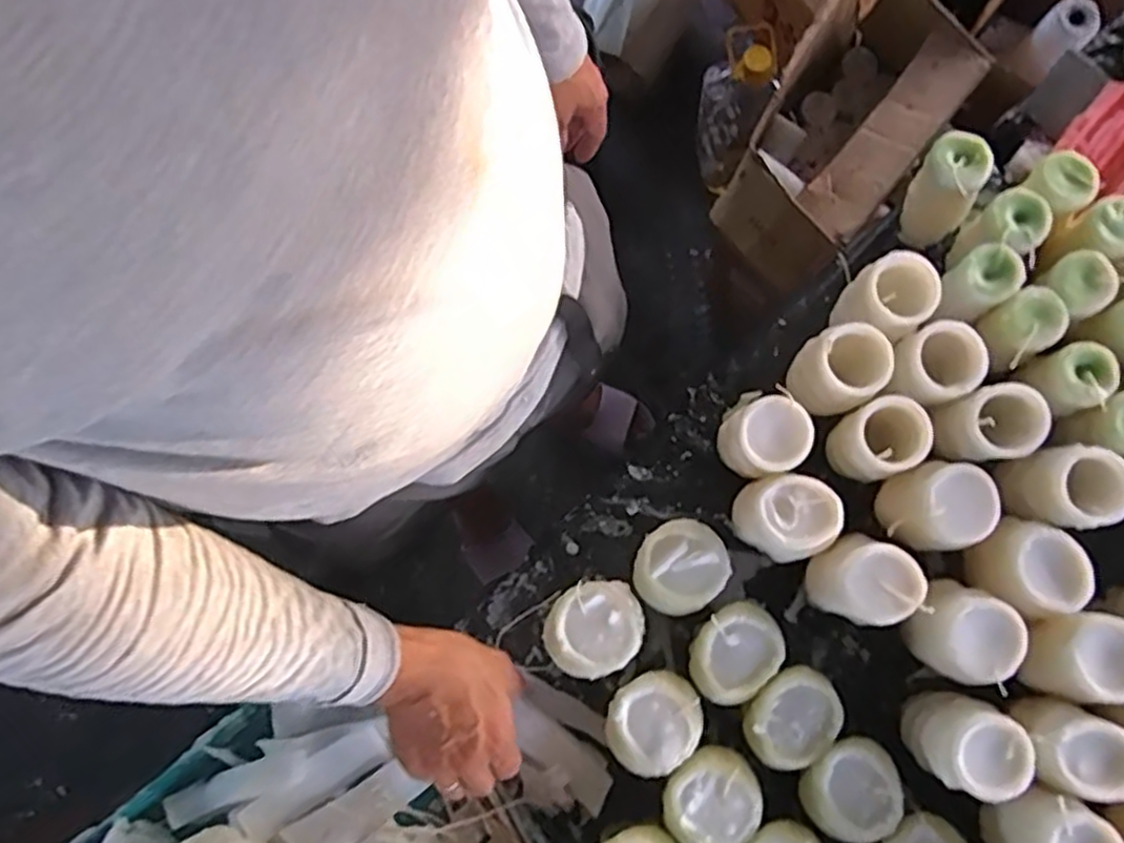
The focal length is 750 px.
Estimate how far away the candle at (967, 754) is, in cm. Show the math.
Edges: (902, 713), (1033, 779)
Actual size ≈ 11.4 cm
Size in the image = √((1033 − 902)² + (779 − 713)²) = 147 px
Depth = focal length × actual size / size in the image = 750 × 11.4 / 147 = 58.2 cm
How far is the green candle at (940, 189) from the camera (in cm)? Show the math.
Edges: (978, 135), (910, 247)
Actual size ≈ 11.9 cm
Size in the image = √((978 − 910)² + (247 − 135)²) = 131 px
Depth = focal length × actual size / size in the image = 750 × 11.9 / 131 = 68.1 cm
